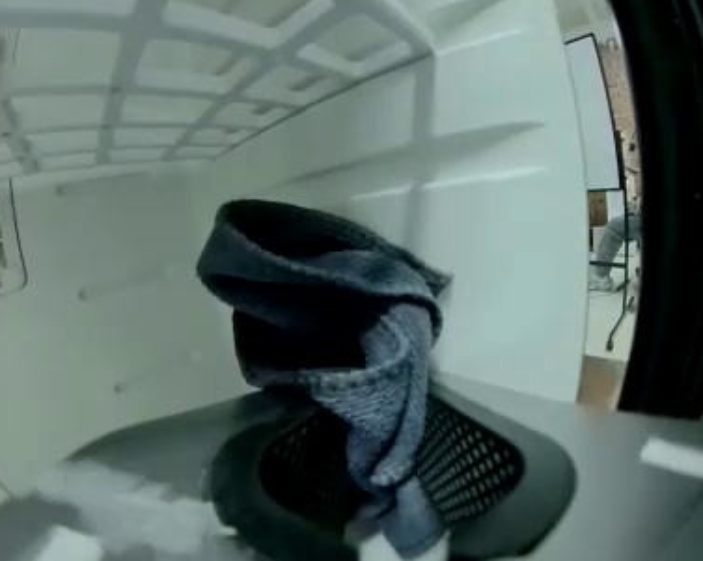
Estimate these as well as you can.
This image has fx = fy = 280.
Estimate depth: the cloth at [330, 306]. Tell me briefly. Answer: Somewhere near 0.085 m.
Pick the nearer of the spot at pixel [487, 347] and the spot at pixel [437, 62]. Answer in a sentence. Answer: The spot at pixel [437, 62] is the nearer one.
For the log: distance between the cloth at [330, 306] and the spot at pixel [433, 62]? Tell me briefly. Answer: Roughly 0.079 m in a straight line.
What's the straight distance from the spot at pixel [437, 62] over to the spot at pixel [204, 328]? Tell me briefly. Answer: Estimated: 0.202 m.
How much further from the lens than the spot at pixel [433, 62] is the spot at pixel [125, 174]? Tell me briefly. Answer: by 0.077 m
